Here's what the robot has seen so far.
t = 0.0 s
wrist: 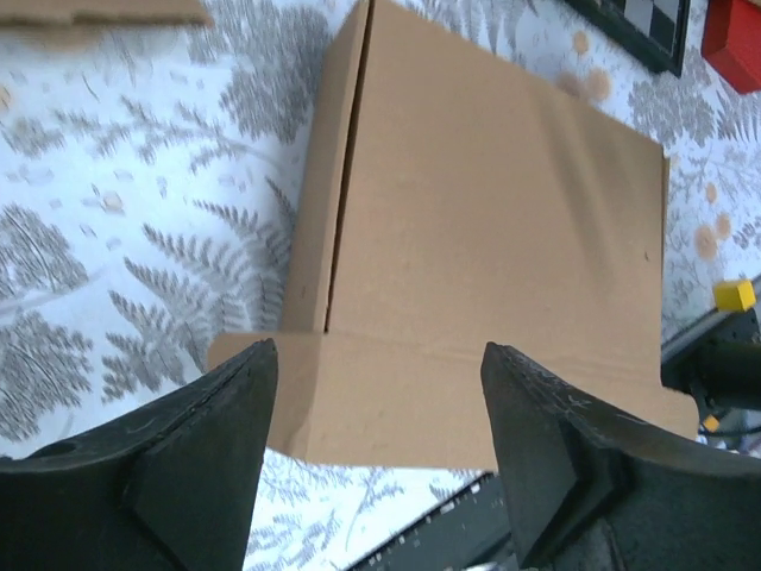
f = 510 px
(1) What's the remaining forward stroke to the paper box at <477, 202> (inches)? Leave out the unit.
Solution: 5.6
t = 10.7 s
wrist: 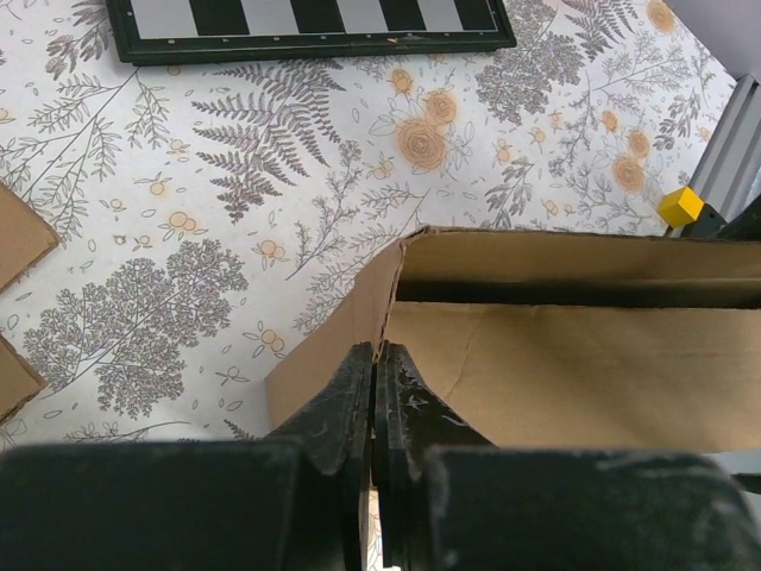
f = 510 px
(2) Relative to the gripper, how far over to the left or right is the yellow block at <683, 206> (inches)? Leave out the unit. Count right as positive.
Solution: 10.9
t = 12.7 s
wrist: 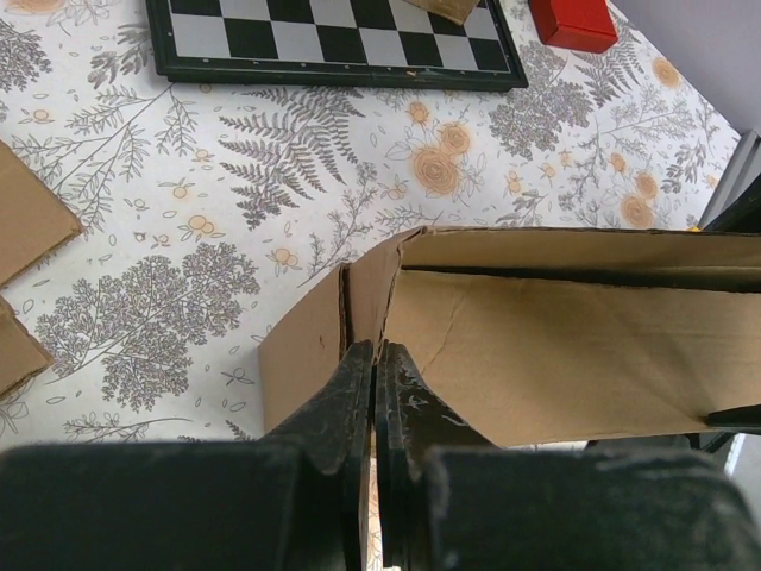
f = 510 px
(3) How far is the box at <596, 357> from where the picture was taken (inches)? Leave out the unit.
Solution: 7.6
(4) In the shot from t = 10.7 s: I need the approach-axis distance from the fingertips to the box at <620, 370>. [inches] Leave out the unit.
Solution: 0.8
